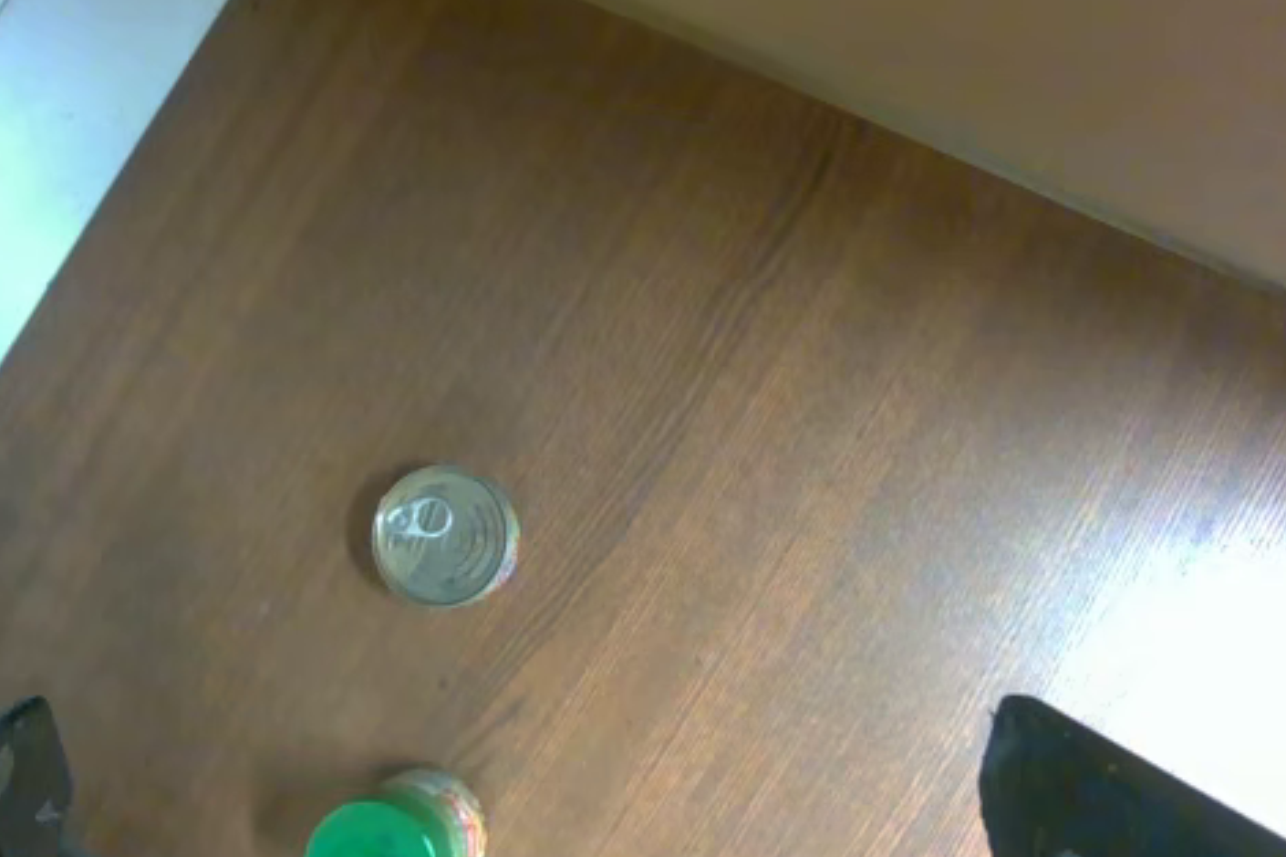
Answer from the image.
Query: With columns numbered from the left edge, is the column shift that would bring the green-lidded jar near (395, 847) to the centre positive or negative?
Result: Positive.
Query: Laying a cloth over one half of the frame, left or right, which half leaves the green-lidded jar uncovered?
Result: Right.
